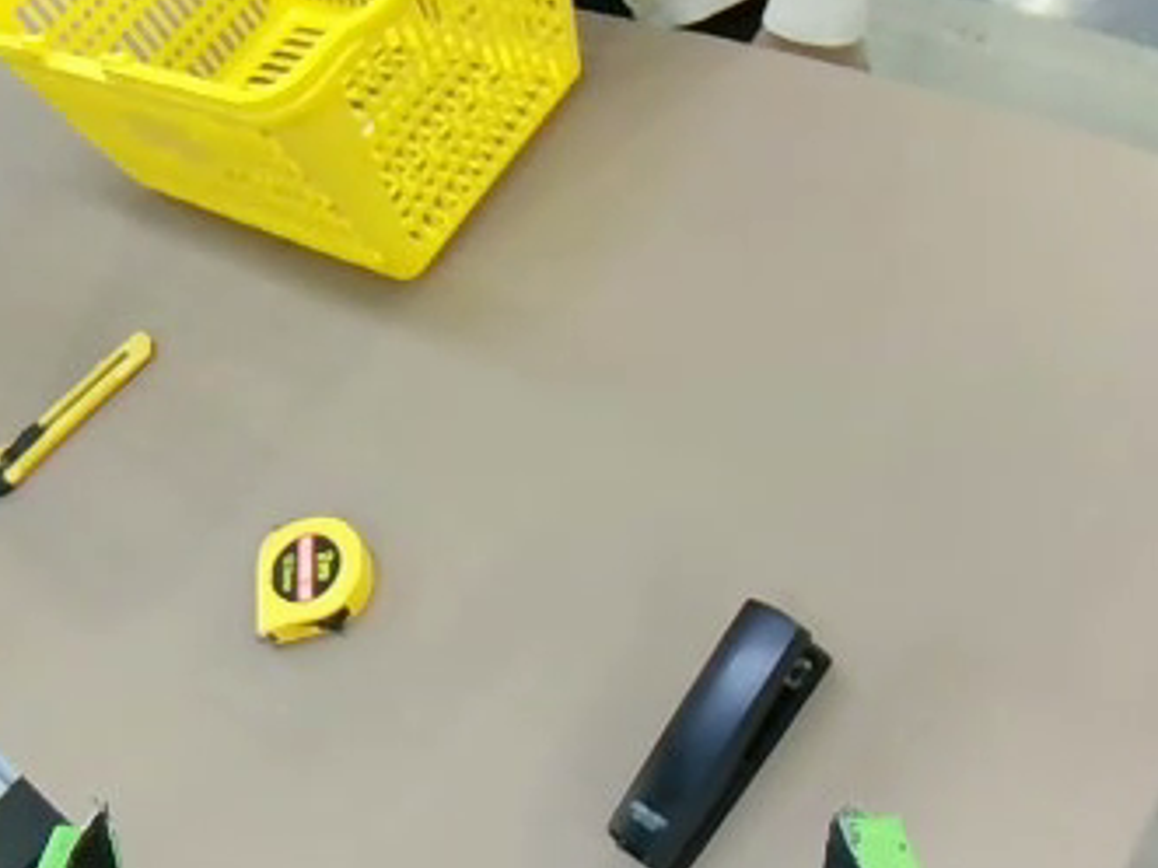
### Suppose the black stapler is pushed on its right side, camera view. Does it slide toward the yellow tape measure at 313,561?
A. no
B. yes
B.

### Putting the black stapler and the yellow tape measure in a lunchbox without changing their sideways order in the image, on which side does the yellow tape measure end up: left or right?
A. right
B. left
B.

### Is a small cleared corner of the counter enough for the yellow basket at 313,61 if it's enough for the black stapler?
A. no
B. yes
A.

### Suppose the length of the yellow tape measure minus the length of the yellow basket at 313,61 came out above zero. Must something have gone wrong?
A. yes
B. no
A.

